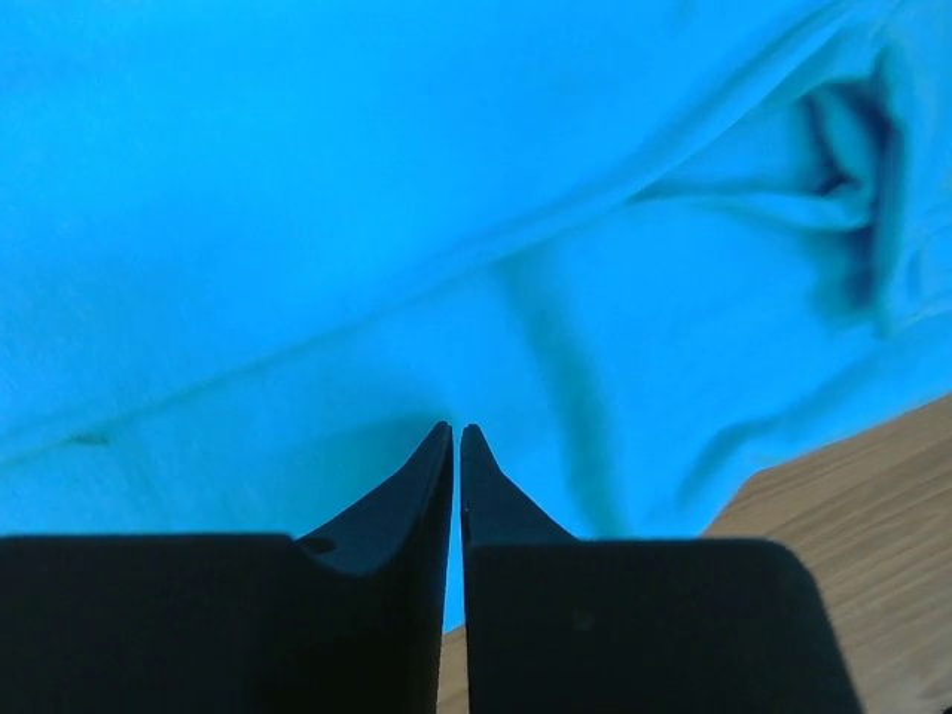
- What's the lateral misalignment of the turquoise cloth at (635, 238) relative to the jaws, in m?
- right by 0.048 metres
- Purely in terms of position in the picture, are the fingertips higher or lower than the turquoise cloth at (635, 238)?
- lower
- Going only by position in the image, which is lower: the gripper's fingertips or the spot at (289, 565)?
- the spot at (289, 565)
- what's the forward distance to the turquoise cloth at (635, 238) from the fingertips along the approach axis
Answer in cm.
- about 4.4 centimetres
